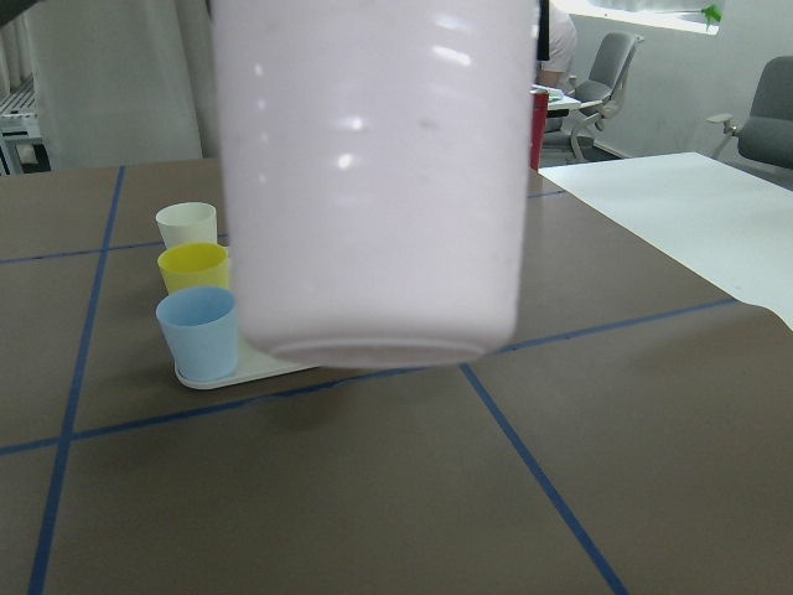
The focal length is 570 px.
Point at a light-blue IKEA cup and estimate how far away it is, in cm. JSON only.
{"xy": [196, 316], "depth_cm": 60.7}
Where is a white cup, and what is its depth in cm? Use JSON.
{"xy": [376, 117], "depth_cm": 10.9}
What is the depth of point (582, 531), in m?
0.452
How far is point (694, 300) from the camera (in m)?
0.748
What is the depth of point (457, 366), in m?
0.629
